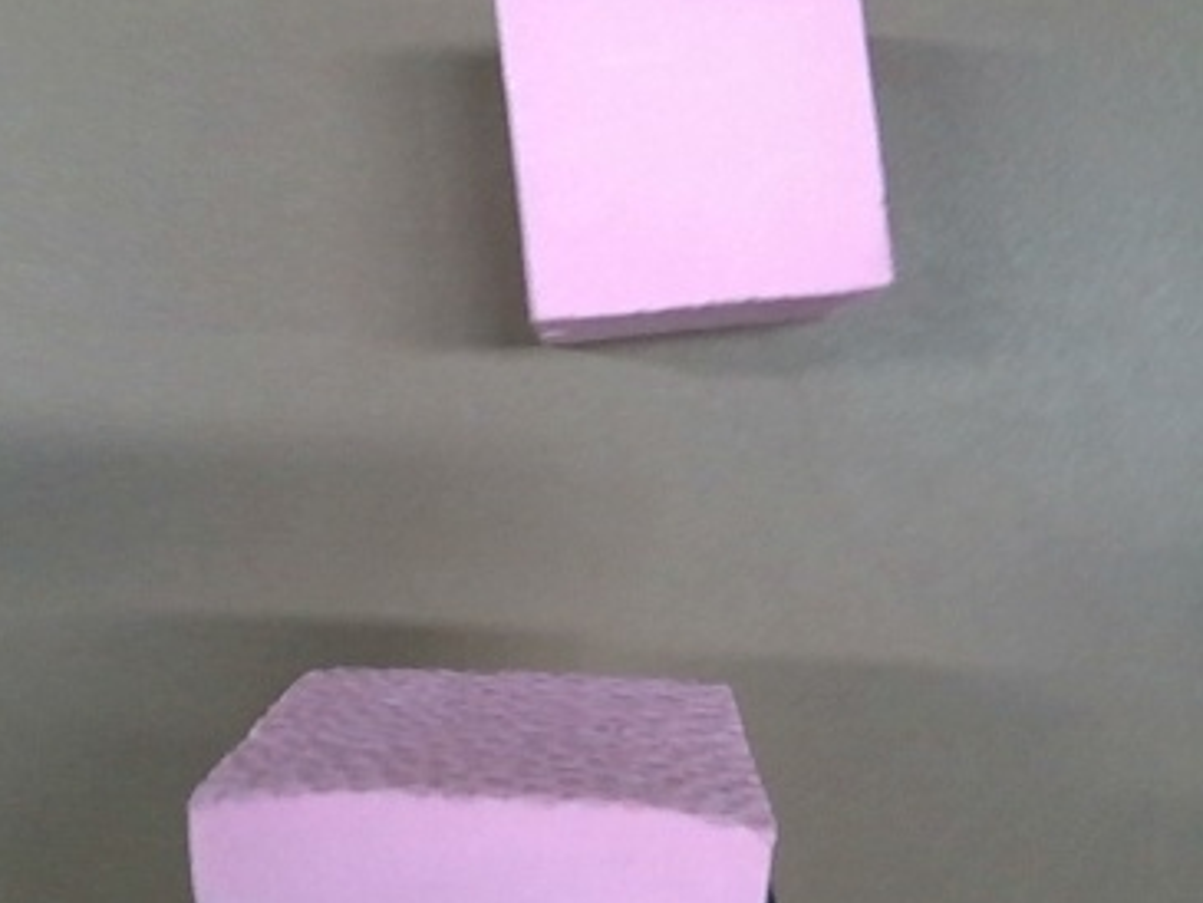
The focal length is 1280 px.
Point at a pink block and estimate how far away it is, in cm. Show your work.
Position in the image: (687, 64)
Edge pixels: (515, 147), (872, 106)
Size in pixels = √((872 − 515)² + (147 − 106)²) = 359 px
Real size ≈ 6.0 cm
Depth = focal length × real size / size in pixels = 1280 × 6.0 / 359 = 21.4 cm
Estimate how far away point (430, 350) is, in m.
0.27
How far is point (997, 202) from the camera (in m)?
0.27
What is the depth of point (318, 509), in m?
0.27
